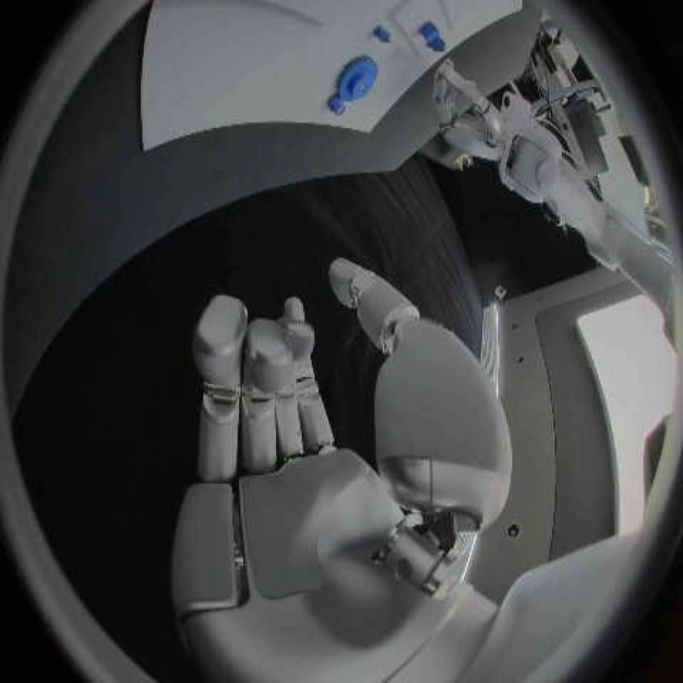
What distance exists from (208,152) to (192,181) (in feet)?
0.120

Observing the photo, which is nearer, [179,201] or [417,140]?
[179,201]

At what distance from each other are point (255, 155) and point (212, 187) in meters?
0.069

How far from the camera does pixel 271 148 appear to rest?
0.215m

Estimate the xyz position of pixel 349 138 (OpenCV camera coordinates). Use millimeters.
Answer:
(27, -329, 308)

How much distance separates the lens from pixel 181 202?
173 millimetres

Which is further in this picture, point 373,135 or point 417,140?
point 417,140

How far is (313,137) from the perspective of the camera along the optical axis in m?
0.249

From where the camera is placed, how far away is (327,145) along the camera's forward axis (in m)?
0.295

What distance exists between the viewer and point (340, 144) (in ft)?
1.031

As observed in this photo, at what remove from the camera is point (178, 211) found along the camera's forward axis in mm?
179

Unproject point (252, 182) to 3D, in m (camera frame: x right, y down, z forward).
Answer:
(-0.136, -0.206, 0.255)

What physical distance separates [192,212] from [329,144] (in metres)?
0.262

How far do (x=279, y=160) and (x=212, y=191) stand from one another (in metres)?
0.115

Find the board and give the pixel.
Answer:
[256, 86]

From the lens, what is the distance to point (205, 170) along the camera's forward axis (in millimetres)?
164

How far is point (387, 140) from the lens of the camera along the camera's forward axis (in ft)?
1.301
